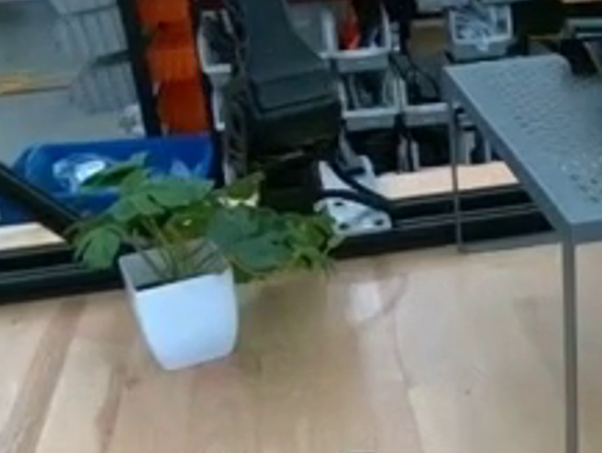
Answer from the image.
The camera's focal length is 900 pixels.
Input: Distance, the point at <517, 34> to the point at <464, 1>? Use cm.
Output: I get 22.8 cm.
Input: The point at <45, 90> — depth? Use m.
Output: That's 4.065 m.
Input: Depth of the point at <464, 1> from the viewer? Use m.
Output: Depth: 2.224 m.
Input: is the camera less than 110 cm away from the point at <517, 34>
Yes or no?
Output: no
